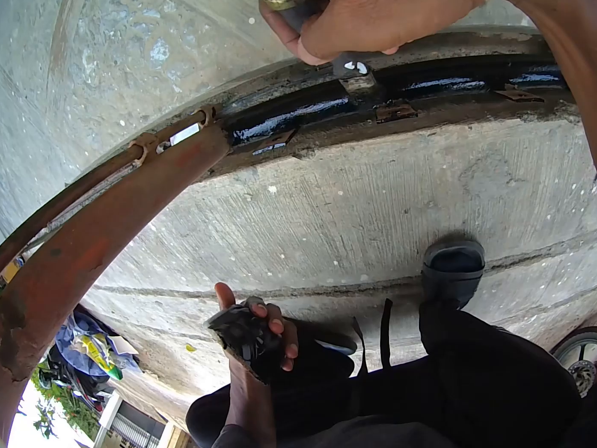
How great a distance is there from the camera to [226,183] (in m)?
0.379

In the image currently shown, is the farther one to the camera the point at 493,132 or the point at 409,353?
the point at 409,353

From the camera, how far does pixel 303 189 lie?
362 mm

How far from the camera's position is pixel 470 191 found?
1.003 feet

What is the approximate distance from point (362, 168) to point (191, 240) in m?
0.355

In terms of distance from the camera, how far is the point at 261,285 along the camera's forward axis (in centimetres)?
55.7

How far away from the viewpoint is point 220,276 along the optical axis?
0.558m

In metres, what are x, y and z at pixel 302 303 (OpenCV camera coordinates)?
(0.006, 0.181, 0.584)

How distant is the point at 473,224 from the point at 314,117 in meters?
0.293

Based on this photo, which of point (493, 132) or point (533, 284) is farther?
point (533, 284)

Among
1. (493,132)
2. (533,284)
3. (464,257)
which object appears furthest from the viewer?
(533,284)

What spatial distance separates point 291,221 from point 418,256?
221mm

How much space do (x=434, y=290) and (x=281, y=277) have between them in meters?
0.290

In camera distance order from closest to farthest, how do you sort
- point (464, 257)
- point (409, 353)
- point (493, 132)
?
point (493, 132) → point (464, 257) → point (409, 353)

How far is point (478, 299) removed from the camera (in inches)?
19.26

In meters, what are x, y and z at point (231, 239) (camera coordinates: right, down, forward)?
(-0.121, 0.028, 0.464)

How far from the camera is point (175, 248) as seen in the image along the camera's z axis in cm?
52.1

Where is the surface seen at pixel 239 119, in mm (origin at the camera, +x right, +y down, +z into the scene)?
(-69, -115, 274)

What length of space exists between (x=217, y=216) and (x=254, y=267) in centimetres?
13.5

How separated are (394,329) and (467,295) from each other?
0.283m

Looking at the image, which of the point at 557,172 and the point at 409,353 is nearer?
the point at 557,172

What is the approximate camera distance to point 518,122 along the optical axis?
227mm

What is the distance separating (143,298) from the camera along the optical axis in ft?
2.642
